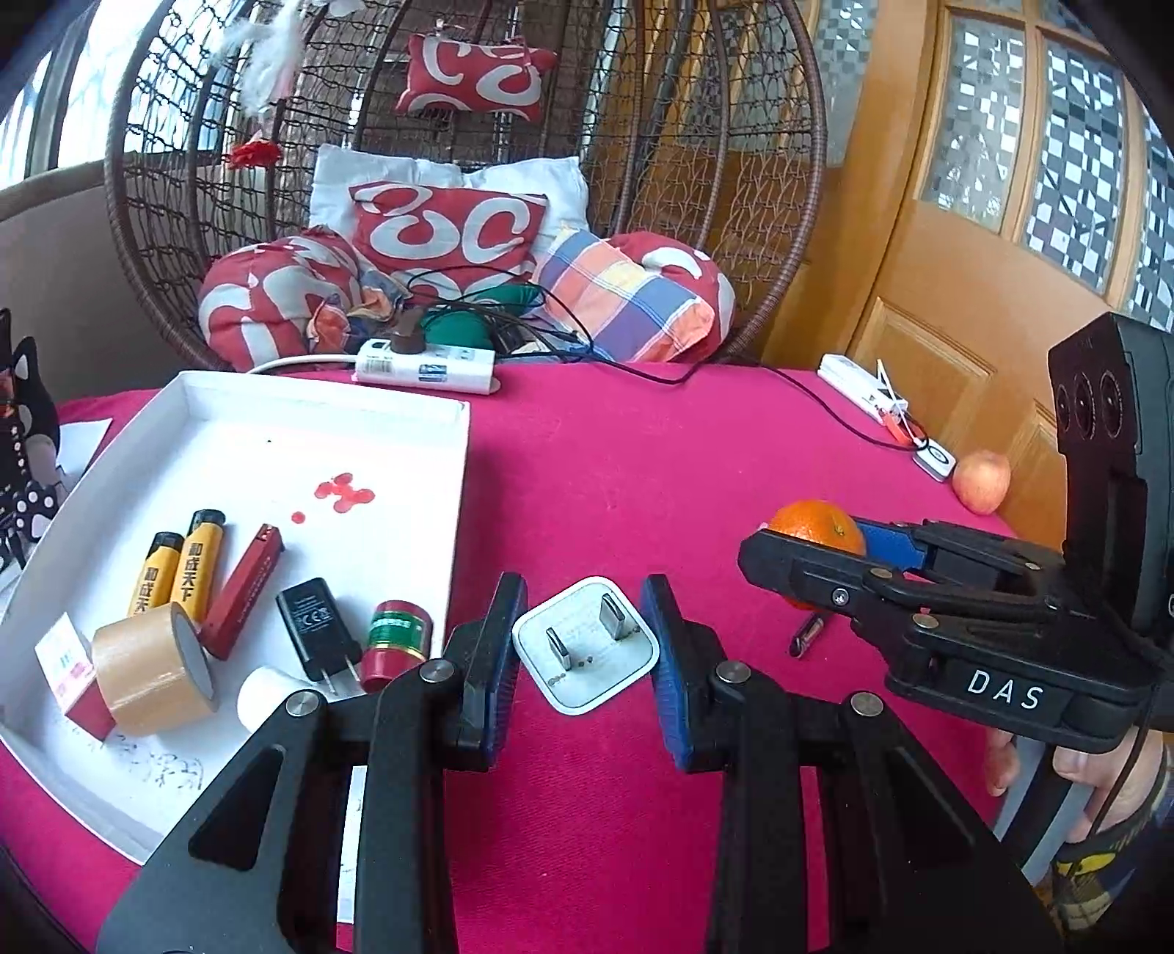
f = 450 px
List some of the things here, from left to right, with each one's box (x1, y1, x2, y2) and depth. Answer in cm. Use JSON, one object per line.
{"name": "red patterned pillow", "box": [198, 227, 360, 371], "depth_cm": 33.4}
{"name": "black power adapter", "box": [277, 578, 362, 692], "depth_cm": 16.3}
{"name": "red patterned pillow", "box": [350, 182, 547, 299], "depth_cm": 70.0}
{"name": "plaid pillow", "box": [532, 230, 715, 361], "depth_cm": 55.0}
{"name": "red patterned pillow", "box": [608, 231, 735, 362], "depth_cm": 54.3}
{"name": "white power strip", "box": [817, 354, 908, 423], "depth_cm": 57.4}

